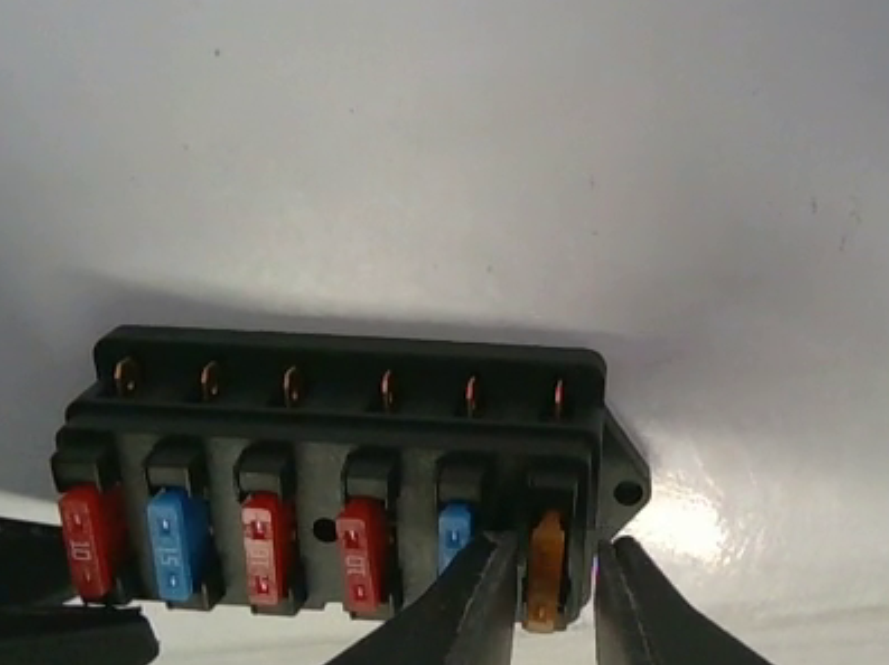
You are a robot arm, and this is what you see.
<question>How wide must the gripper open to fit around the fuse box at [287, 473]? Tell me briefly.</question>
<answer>0.048 m</answer>
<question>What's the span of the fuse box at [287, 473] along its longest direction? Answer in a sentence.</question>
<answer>It's 0.102 m long.</answer>
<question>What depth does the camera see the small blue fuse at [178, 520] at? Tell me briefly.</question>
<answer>Approximately 0.141 m.</answer>
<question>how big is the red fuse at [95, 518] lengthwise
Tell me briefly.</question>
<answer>Best guess, 0.020 m.</answer>
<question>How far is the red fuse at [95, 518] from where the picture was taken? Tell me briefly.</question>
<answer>Looks like 0.143 m.</answer>
